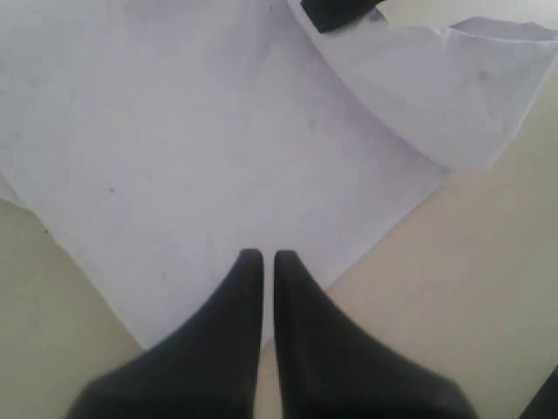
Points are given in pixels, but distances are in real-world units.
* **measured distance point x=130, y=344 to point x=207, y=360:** 10 in
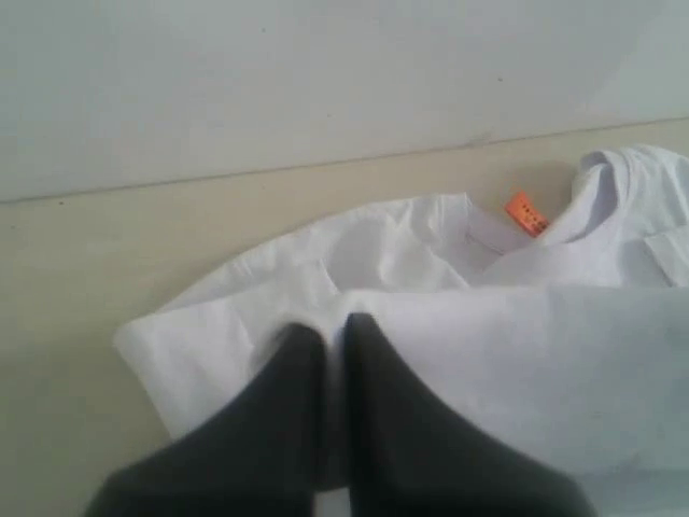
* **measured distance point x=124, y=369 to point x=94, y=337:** 1 in
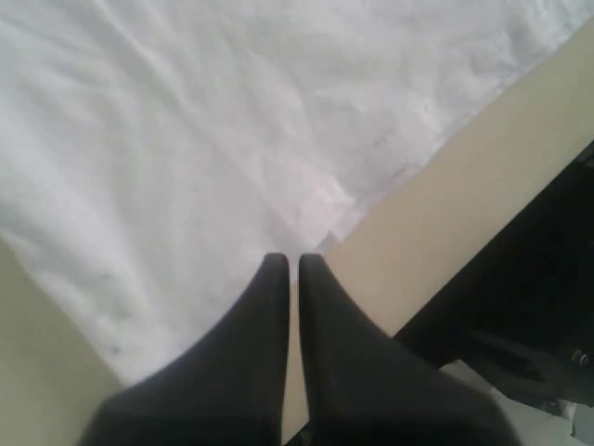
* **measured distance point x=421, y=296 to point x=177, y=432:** 9 in
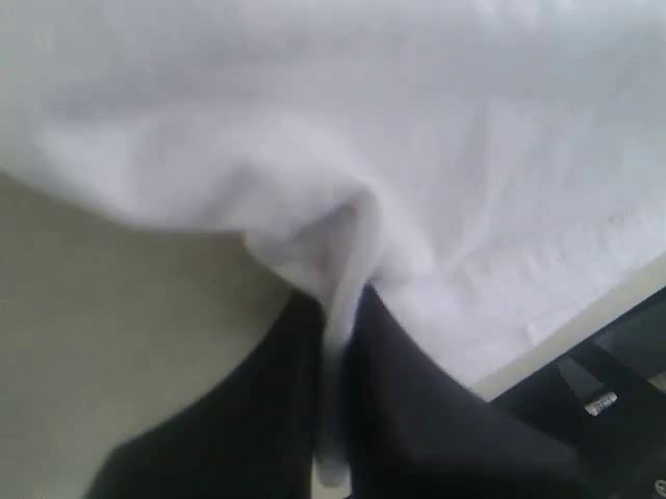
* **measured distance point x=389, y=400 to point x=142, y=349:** 2 in
